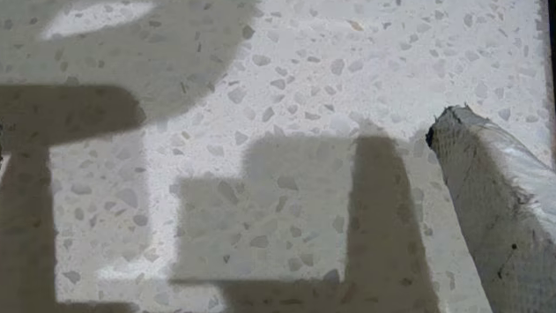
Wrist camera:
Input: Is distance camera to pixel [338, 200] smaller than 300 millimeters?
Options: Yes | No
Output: Yes
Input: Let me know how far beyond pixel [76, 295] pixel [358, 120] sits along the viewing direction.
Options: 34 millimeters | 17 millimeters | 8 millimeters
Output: 34 millimeters
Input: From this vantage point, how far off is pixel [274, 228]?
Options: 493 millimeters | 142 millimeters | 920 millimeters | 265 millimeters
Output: 142 millimeters
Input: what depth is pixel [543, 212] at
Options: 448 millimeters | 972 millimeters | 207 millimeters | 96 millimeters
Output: 96 millimeters
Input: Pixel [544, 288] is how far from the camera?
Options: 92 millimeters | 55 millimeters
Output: 92 millimeters
